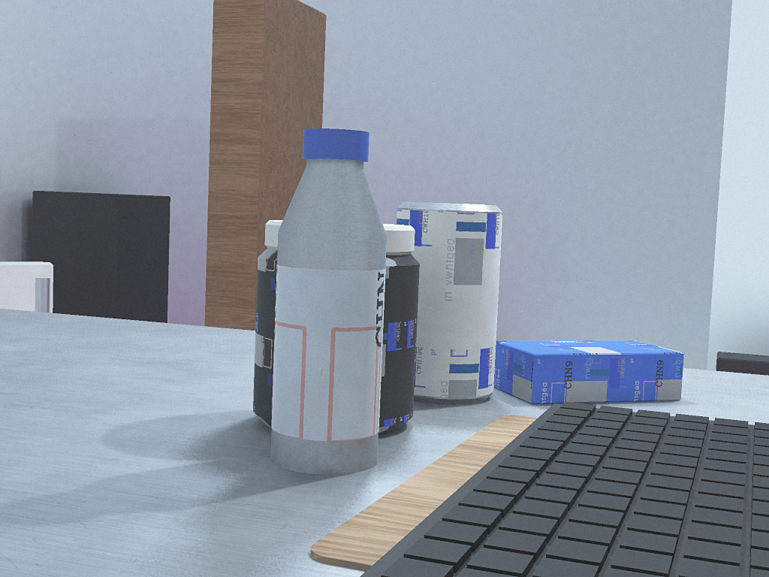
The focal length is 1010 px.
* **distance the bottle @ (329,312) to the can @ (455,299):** 0.2m
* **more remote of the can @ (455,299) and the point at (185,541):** the can @ (455,299)
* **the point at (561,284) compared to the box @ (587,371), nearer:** the box @ (587,371)
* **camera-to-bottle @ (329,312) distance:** 0.4m
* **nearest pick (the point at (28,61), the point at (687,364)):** the point at (28,61)
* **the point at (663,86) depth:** 5.5m
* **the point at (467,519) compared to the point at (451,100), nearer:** the point at (467,519)
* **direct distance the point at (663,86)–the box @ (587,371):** 5.1m
